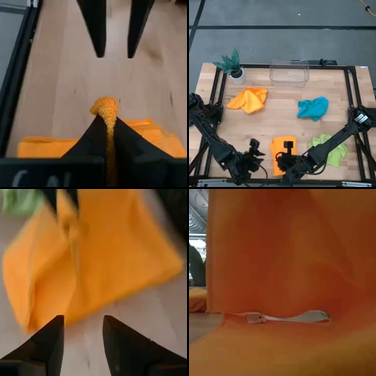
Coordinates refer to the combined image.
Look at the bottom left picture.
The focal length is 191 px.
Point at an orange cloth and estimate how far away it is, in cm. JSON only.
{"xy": [82, 261], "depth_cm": 24.8}
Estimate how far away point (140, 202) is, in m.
0.251
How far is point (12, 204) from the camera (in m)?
0.344
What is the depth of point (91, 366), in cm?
21.2
